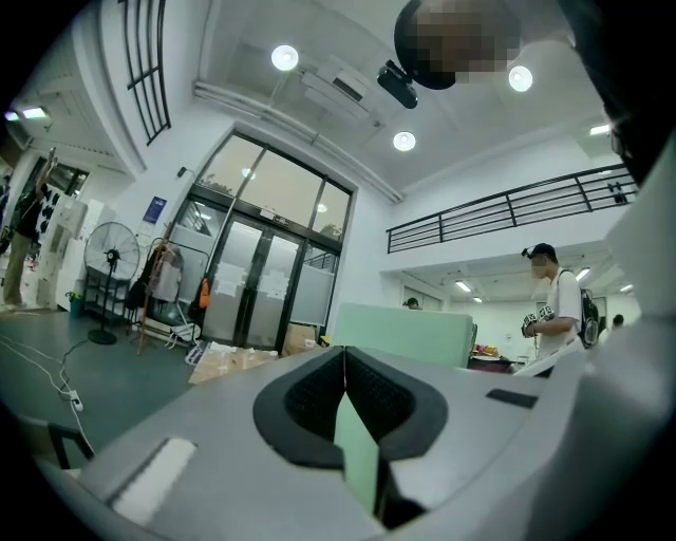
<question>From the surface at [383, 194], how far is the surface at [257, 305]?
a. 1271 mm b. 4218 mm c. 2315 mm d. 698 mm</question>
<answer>b. 4218 mm</answer>
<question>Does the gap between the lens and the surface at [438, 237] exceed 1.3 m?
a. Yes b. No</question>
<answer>a. Yes</answer>
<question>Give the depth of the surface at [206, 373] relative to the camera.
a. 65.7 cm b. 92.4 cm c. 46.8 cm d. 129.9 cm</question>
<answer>d. 129.9 cm</answer>
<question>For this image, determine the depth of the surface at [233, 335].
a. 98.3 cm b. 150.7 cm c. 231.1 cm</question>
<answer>c. 231.1 cm</answer>
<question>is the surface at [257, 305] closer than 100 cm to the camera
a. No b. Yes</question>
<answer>a. No</answer>
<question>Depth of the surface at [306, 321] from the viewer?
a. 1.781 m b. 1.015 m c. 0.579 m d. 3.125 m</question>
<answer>d. 3.125 m</answer>
